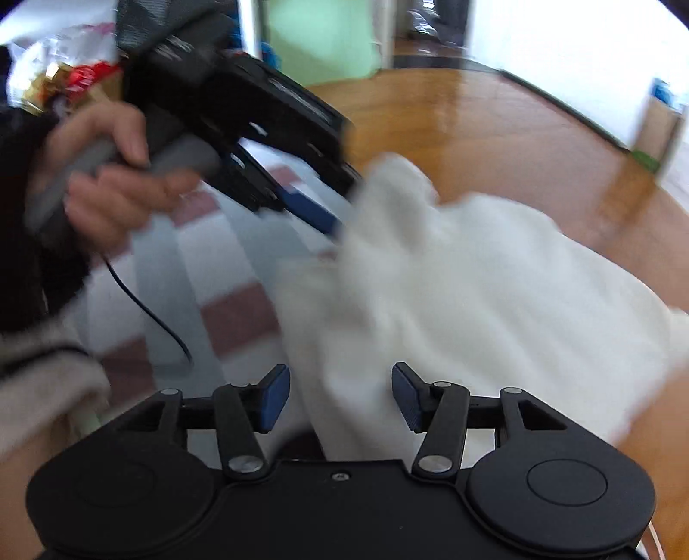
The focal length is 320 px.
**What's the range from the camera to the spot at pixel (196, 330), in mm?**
261

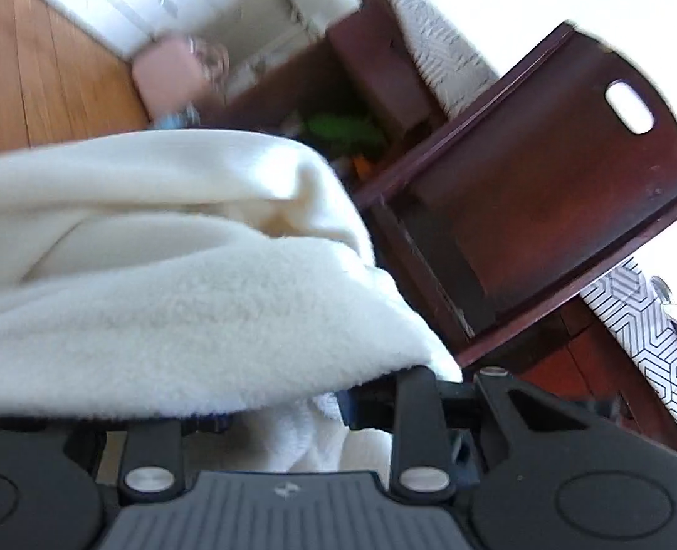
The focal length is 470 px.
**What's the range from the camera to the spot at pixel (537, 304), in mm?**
662

